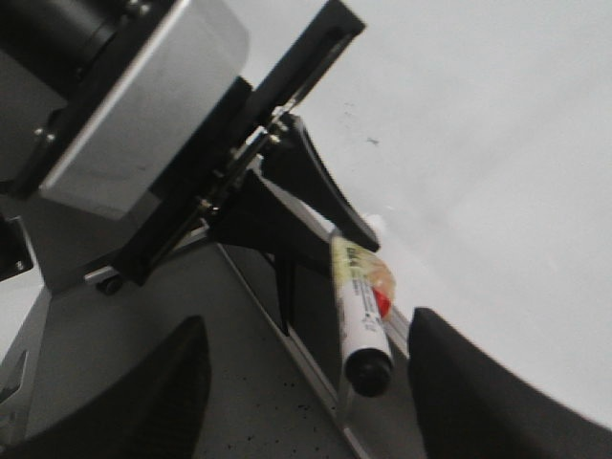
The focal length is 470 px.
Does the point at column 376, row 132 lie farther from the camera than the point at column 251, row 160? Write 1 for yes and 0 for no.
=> 1
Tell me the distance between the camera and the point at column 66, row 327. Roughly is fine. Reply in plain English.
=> About 1467 mm.
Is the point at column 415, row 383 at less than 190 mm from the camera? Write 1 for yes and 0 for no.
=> 1
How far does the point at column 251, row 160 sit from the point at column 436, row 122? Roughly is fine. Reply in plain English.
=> My estimate is 199 mm.
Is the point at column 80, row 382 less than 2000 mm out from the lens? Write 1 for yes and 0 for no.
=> 1
